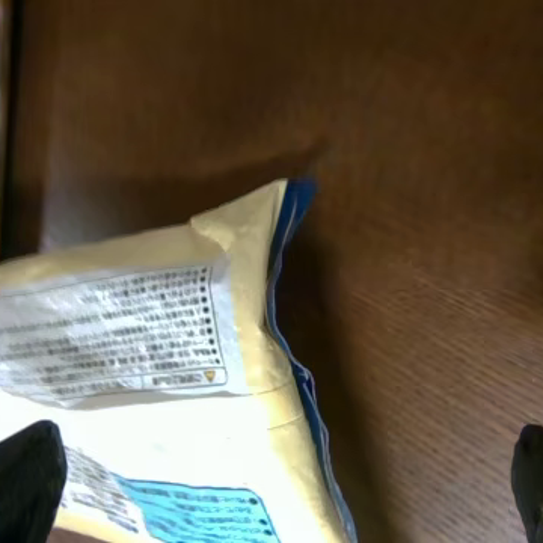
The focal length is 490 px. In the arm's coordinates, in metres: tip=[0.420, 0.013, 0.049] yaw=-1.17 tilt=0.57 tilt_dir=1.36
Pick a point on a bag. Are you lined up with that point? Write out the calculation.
Bag: pixel (112, 338)
Spot straight below the gripper: (379, 366)
Error right in the picture ≈ -0.072 m
Error up in the picture ≈ 0.008 m
Picture right, in the arm's axes = (cos(yaw), sin(yaw)) = (cos(-1.17), sin(-1.17)) = (0.390, -0.921)
Picture up, in the arm's axes = (-sin(yaw), cos(yaw)) = (0.921, 0.390)
Move = error right × picture right + error up × picture up = -0.072 × (0.390, -0.921) + 0.008 × (0.921, 0.390) = (-0.021, 0.069) m
Target = tip + move = (0.420, 0.013) + (-0.021, 0.069) = (0.399, 0.082) m
Distance to move = √((-0.021)² + 0.069²) = 0.072 m
Lined up (within 0.02 m)? 0.072 ≥ 0.02, so no
